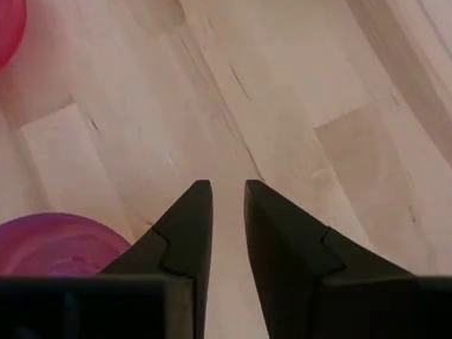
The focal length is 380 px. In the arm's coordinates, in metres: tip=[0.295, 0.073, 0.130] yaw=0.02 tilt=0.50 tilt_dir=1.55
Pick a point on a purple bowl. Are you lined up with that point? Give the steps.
Purple bowl: at (40, 245)
Going straight down, the gripper lands at: (207, 186)
Error right in the picture ≈ -0.106 m
Error up in the picture ≈ -0.038 m
Picture right, in the arm's axes = (cos(yaw), sin(yaw)) = (cos(0.02), sin(0.02)) = (1.000, 0.020)
Picture up, in the arm's axes = (-sin(yaw), cos(yaw)) = (-0.020, 1.000)
Move = error right × picture right + error up × picture up = -0.106 × (1.000, 0.020) + (-0.038) × (-0.020, 1.000) = (-0.105, -0.040) m
Target = tip + move = (0.295, 0.073) + (-0.105, -0.040) = (0.190, 0.033) m
Length of the move = √((-0.105)² + (-0.040)²) = 0.112 m
Lined up (within 0.02 m)? 0.112 ≥ 0.02, so no
